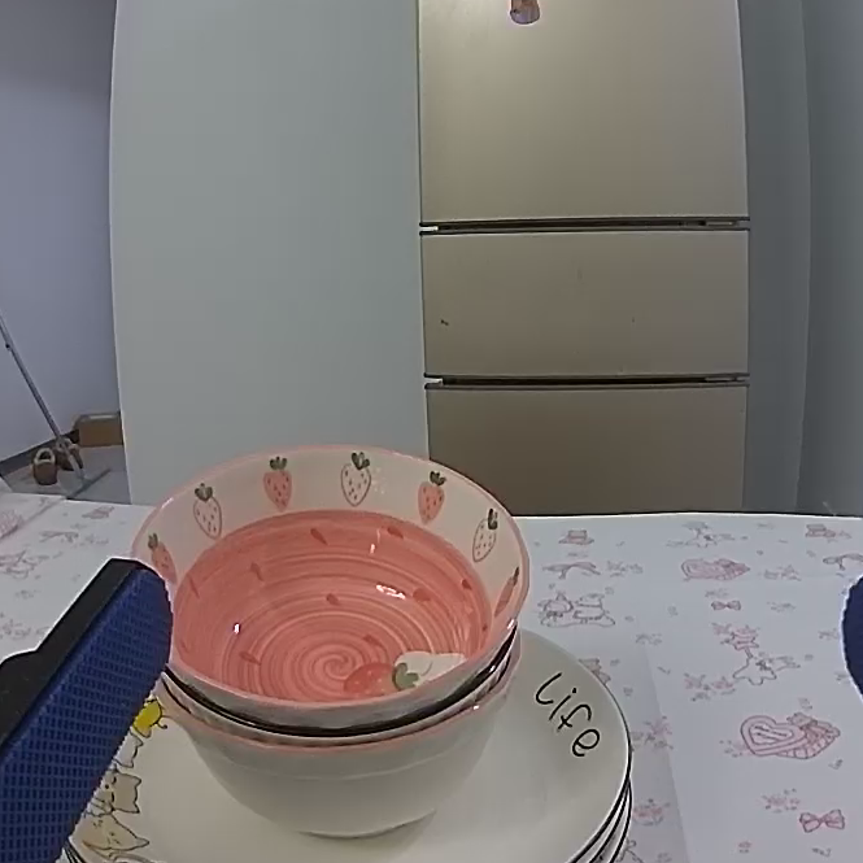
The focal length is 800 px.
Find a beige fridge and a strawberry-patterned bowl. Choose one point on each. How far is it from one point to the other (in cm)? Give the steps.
Beige fridge: at (582, 69), depth ≈ 120.4 cm
Strawberry-patterned bowl: at (336, 584), depth ≈ 27.7 cm
Gap across the image ≈ 54.2 cm
Depth gap = 120.4 − 27.7 = 92.7 cm
Total distance = √(gap across the image² + depth gap²) = √(54.2² + 92.7²) = 107.4 cm
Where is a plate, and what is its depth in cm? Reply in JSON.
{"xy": [164, 836], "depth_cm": 21.5}
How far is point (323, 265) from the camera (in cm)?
182.5
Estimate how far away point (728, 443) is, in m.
1.250
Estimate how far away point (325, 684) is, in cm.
24.4
